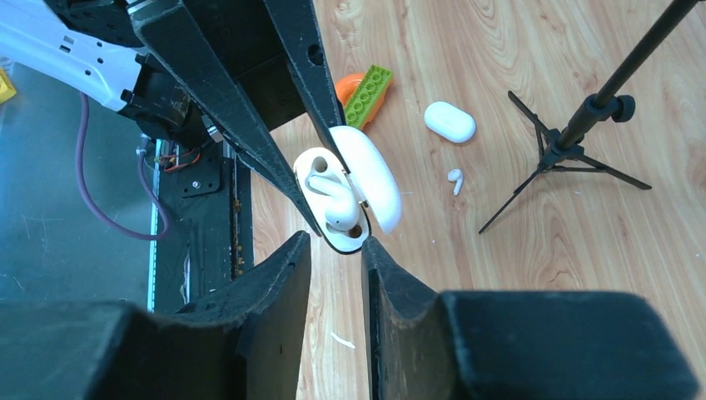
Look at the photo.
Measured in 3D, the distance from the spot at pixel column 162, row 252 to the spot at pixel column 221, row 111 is 42.5 cm.
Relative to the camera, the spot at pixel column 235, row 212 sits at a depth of 51.1 cm.
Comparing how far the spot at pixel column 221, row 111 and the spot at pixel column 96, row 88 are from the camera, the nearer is the spot at pixel column 221, row 111.
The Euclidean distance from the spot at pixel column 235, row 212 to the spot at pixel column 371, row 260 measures 43.5 cm.
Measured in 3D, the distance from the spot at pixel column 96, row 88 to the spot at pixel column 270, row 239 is 26.1 cm.
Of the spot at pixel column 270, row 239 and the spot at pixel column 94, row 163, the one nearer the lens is the spot at pixel column 270, row 239.
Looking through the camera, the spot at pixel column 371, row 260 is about 11.1 cm away.
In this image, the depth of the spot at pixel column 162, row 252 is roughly 51.0 cm.
